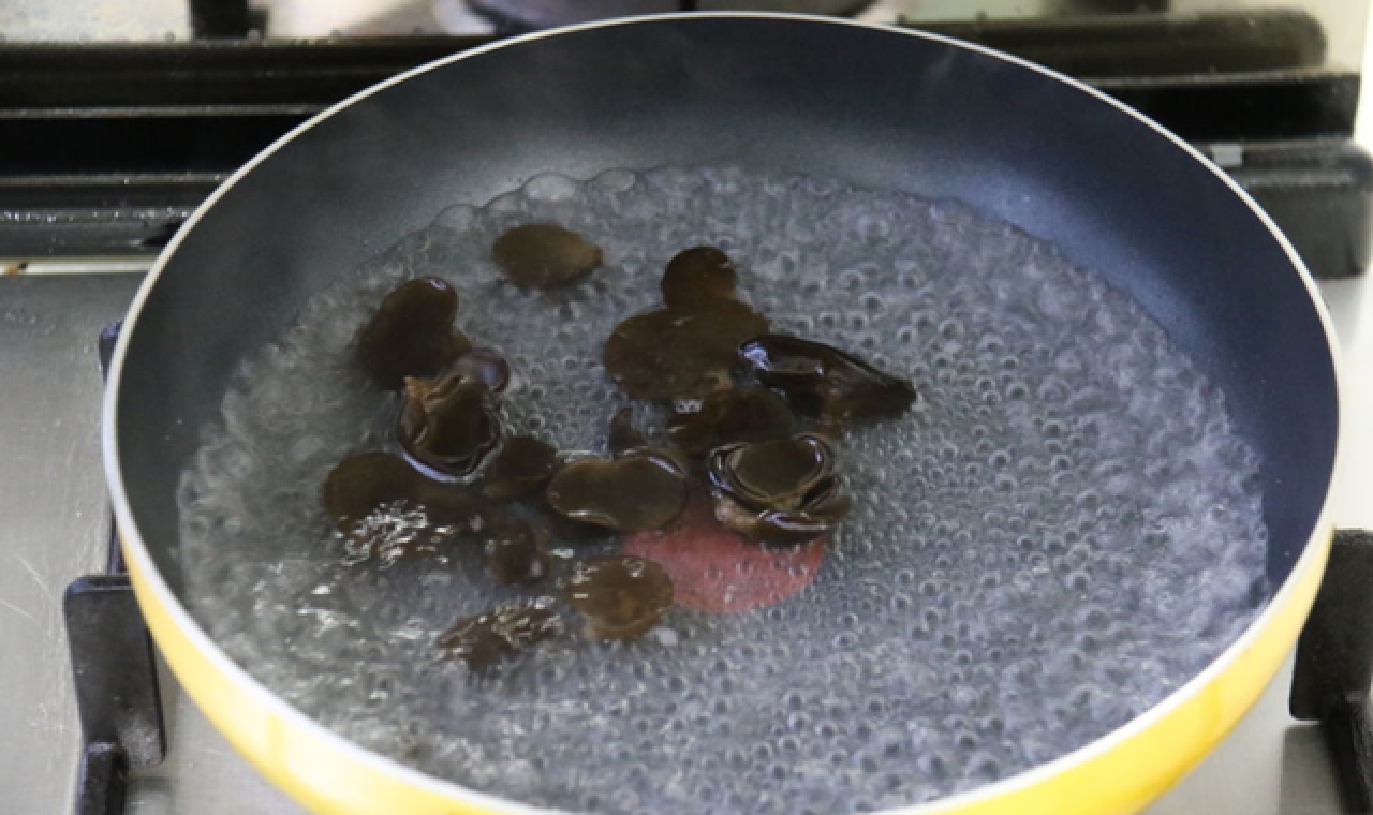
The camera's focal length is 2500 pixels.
Determine whether the black non-stick pan interior near [736, 121] is positioned at a distance of less than 0.4 m from the camera.
Nope.

Which is closest to the camera between the spot at pixel [37, 73] and the spot at pixel [170, 369]?
The spot at pixel [170, 369].

Find the depth of the spot at pixel [1103, 376]. No need to be exact.
About 0.57 m.

